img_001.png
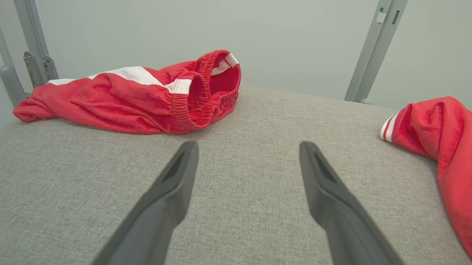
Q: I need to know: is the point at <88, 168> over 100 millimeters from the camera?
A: Yes
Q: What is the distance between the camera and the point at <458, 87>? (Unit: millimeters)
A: 714
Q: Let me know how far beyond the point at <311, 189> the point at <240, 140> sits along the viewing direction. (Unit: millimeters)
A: 214
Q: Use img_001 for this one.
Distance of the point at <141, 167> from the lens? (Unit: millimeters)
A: 252
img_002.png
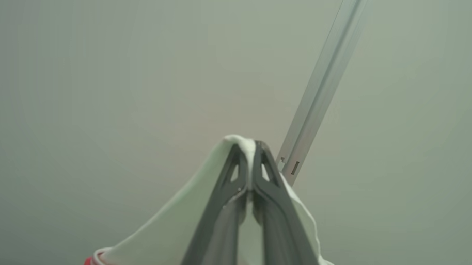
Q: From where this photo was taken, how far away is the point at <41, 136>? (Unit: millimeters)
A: 464
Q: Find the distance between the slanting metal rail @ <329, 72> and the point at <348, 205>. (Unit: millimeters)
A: 360
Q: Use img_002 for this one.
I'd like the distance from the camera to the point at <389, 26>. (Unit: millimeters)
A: 565
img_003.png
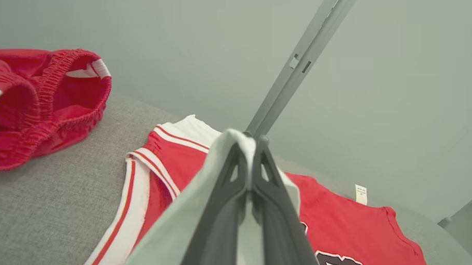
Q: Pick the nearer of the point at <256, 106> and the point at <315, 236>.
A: point at <315, 236>
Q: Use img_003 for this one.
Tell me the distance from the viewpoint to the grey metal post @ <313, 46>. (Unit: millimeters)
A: 657
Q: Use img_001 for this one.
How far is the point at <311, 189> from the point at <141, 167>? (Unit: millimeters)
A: 206
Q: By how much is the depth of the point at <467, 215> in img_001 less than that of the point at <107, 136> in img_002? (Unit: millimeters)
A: 281
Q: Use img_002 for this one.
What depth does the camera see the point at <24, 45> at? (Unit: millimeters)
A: 426
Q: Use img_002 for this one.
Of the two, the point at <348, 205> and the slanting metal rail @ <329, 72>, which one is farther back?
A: point at <348, 205>
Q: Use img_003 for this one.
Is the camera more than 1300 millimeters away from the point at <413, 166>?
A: No
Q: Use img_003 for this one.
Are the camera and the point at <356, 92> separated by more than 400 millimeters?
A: Yes
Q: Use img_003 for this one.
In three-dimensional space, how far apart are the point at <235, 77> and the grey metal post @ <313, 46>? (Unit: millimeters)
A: 220
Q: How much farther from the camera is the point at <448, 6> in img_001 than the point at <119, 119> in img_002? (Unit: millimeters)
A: 125
